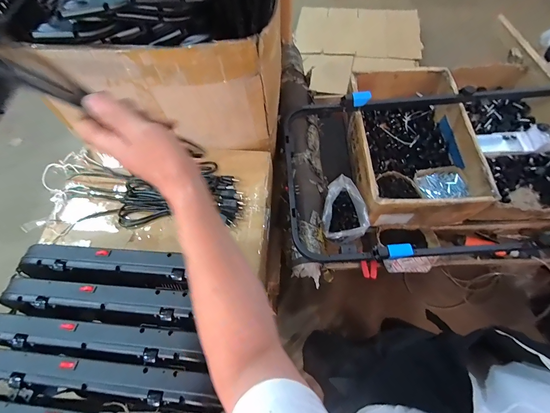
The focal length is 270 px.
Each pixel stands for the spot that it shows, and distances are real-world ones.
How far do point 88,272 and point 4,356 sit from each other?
17.3 centimetres

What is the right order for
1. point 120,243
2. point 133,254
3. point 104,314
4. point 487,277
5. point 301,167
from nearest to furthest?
1. point 104,314
2. point 133,254
3. point 120,243
4. point 301,167
5. point 487,277

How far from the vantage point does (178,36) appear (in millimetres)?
527

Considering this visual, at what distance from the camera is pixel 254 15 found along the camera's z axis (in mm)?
487

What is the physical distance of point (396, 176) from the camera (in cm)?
89.6

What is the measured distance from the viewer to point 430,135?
0.983 m

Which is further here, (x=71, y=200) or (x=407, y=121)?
(x=407, y=121)

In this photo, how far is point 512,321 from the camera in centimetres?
138.4

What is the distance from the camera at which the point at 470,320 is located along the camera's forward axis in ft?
4.487

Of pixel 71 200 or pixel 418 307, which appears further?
pixel 418 307

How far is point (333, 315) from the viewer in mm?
1381

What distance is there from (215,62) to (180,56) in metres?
0.067

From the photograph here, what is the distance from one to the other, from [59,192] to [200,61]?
1.687 ft

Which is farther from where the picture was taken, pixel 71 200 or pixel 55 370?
pixel 71 200

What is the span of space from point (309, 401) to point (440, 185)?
0.833m

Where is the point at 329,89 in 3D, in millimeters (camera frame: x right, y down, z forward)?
(406, -870, 2024)

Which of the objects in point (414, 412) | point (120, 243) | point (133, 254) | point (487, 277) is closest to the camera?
point (414, 412)

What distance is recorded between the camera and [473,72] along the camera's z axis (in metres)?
1.110

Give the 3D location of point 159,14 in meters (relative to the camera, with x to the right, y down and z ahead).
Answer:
(-0.211, -0.350, 0.495)

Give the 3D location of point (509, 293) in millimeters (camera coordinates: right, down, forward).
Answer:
(1196, 443, 1384)

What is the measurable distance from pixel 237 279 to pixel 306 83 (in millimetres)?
850

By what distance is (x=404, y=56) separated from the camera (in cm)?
214.5

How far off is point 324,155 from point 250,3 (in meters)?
0.657
